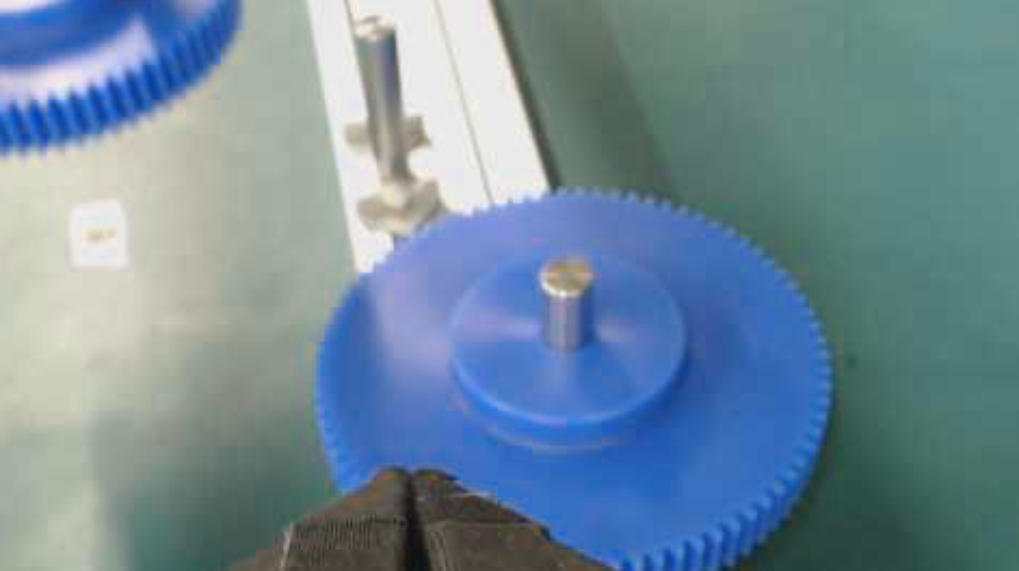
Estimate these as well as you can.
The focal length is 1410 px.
Q1. What width must the gripper clear to close on the tiny white tag seen at (96,236) in millimetres?
A1. 20 millimeters

Q2. How far from the camera would you say the grey pin seen at (567,295) is in millimetres?
A2. 305 millimeters

Q3. please estimate depth for the shaft seen at (377,89)
(Unit: millimetres)
A3. 385 millimeters

